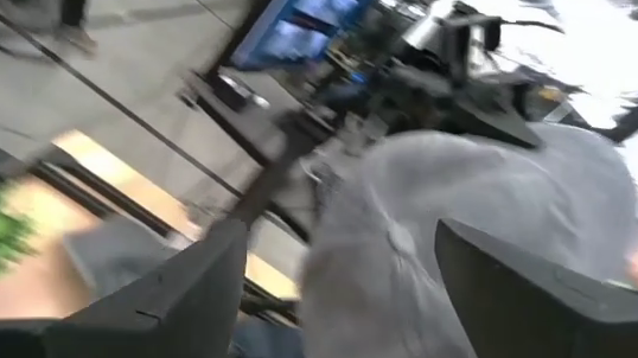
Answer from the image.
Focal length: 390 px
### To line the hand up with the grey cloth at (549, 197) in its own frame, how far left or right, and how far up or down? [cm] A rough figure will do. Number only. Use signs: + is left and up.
(-15, -5)

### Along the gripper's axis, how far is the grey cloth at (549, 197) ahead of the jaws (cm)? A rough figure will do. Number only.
13

